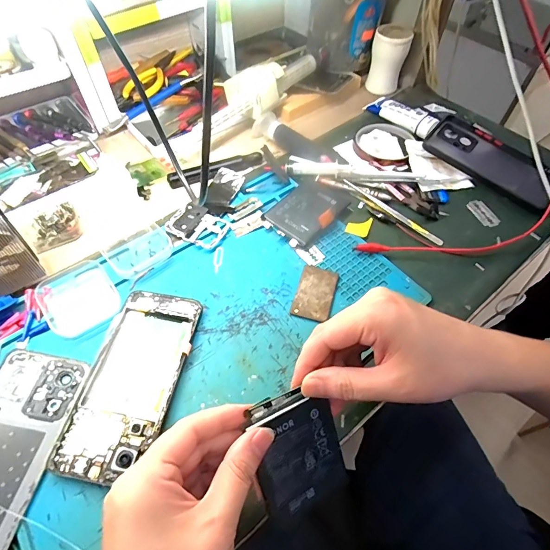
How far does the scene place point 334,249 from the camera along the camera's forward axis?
1.299ft

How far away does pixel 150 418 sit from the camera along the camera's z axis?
11.22 inches

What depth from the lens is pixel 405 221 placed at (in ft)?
1.36

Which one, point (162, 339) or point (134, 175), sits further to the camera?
point (134, 175)

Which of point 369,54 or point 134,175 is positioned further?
point 369,54

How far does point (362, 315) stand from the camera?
0.760 feet

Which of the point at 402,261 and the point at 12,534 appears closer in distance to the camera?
the point at 12,534

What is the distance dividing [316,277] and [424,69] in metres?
0.42

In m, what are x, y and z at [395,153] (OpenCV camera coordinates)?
(0.164, -0.165, 0.492)

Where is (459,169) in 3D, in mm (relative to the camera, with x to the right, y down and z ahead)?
(231, -132, 452)

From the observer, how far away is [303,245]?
1.287 feet

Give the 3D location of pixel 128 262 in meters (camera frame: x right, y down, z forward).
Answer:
(-0.151, -0.013, 0.374)

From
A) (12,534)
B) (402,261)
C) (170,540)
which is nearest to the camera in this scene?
(170,540)

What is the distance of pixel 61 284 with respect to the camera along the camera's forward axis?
1.166ft

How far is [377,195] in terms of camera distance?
43.6 cm

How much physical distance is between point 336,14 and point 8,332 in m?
0.58

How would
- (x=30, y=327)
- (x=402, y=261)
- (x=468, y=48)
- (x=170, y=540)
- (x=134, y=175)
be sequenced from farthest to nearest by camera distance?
1. (x=468, y=48)
2. (x=134, y=175)
3. (x=402, y=261)
4. (x=30, y=327)
5. (x=170, y=540)

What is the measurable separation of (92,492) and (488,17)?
1.36 m

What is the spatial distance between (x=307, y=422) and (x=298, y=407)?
0.01m

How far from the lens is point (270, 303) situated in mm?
355

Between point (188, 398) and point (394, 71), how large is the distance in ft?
1.81

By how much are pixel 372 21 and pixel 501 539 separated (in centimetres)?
69.0

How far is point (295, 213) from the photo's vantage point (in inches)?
16.30
